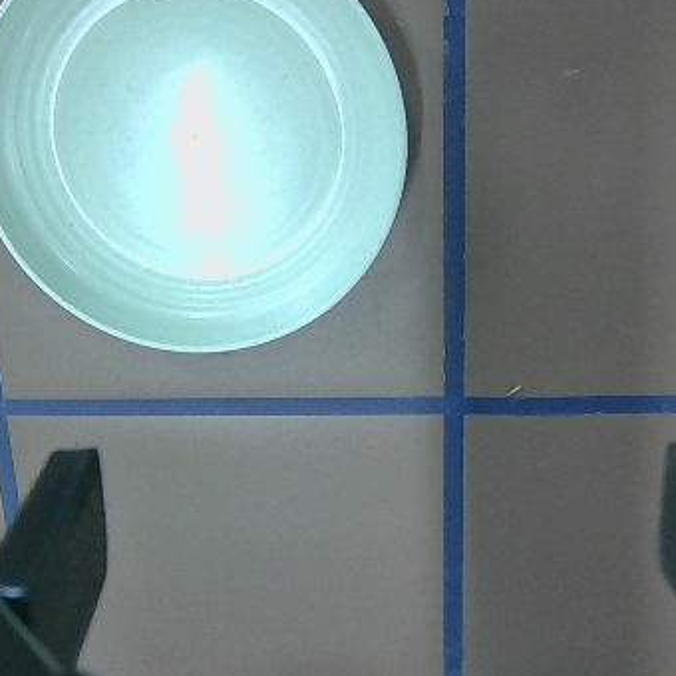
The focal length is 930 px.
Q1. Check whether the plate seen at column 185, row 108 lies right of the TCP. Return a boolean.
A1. false

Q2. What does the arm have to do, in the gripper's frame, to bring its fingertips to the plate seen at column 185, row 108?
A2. left by 7.7 cm, up by 4.2 cm, forward by 28.0 cm

